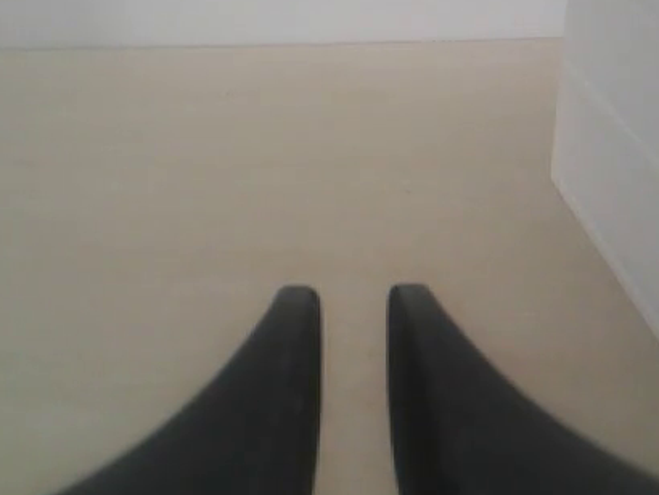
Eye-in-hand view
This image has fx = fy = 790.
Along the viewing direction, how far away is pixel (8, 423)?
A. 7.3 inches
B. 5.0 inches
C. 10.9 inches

C

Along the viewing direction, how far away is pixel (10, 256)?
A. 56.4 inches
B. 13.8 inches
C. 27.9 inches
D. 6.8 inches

B

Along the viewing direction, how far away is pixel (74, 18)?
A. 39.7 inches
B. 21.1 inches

B

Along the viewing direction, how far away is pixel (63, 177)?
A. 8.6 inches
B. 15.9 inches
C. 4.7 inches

B

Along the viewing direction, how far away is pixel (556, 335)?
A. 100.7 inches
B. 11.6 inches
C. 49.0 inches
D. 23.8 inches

B

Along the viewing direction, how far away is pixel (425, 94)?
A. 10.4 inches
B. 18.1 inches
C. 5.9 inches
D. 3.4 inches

B

